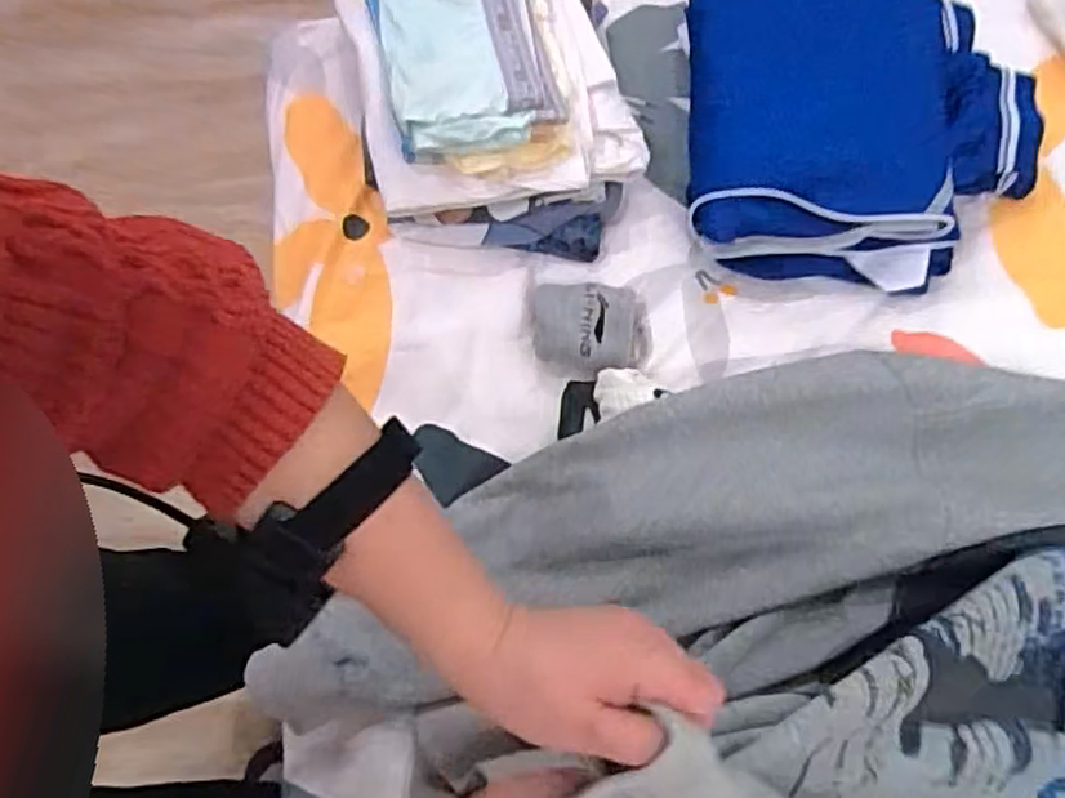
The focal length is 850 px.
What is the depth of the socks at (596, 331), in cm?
72.1
